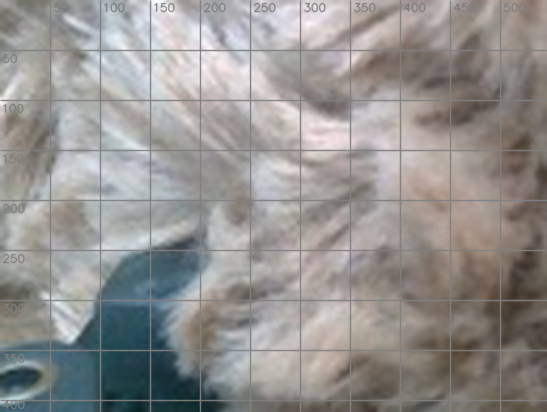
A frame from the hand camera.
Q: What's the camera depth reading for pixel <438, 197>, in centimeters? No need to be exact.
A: 7cm
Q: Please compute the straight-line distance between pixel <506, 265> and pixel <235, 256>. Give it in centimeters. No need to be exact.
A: 2cm
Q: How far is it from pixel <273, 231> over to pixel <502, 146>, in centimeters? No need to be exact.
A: 2cm
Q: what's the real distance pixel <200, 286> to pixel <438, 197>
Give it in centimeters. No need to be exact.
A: 2cm
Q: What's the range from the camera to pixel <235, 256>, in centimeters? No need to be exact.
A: 8cm
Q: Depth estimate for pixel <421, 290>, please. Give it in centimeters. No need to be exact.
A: 7cm
